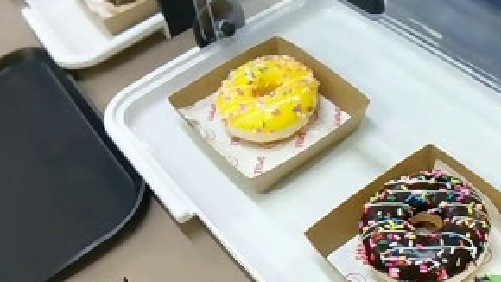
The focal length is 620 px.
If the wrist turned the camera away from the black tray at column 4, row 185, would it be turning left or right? right
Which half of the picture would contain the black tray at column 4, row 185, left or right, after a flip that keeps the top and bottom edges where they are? right
